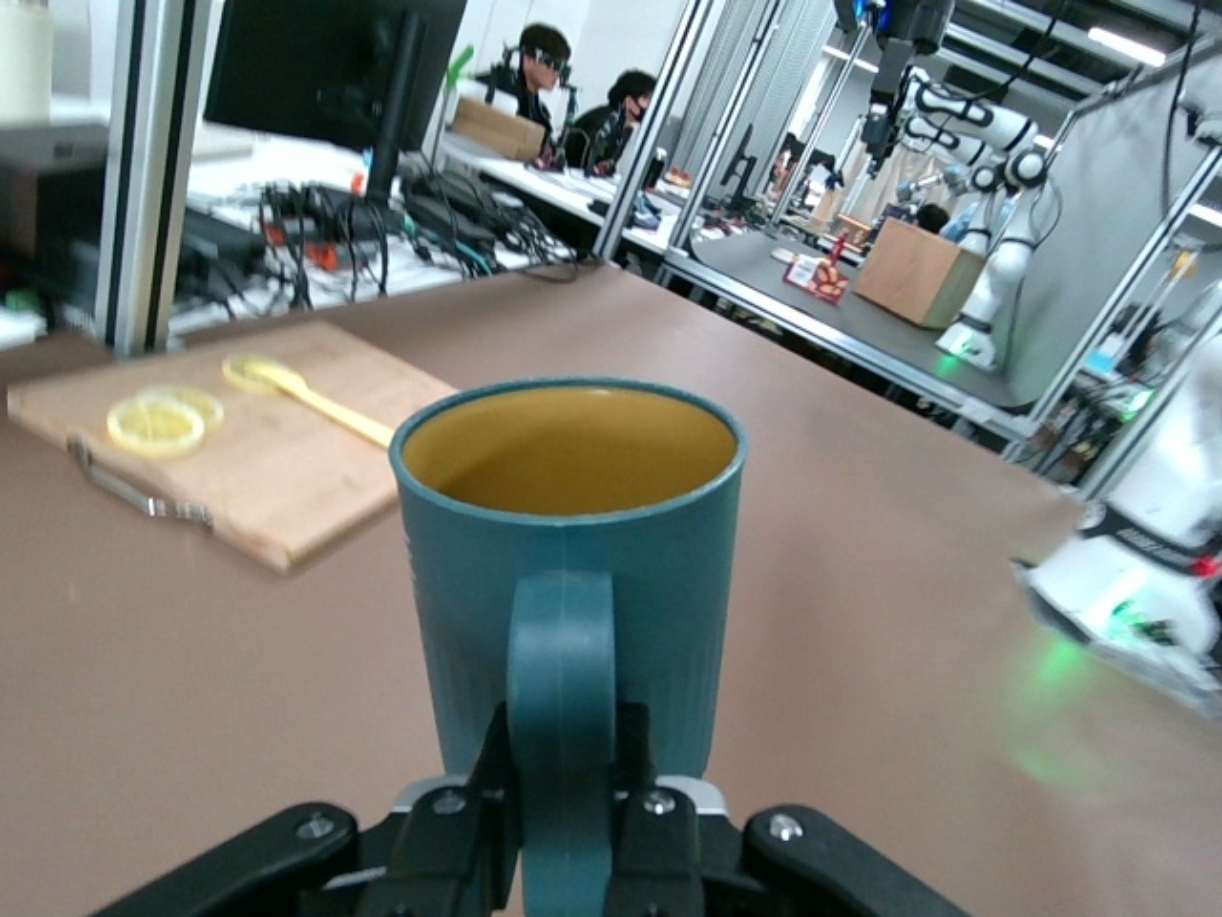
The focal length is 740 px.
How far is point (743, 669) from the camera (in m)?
0.582
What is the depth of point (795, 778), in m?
0.497
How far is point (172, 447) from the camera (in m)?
0.511
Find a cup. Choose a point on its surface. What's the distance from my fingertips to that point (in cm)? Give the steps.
Where the fingertips would meet: at (570, 746), depth ~ 16.4 cm
Cup: at (592, 591), depth ~ 13.4 cm
Forward = object depth - fingertip depth = 13.4 - 16.4 = -3.0 cm
Right of the fingertips ~ 0.6 cm
Down from the fingertips ~ -4.0 cm
Total distance = sqrt(forward**2 + right**2 + down**2) = sqrt((-3.0)**2 + 0.6**2 + (-4.0)**2) = 5.0 cm
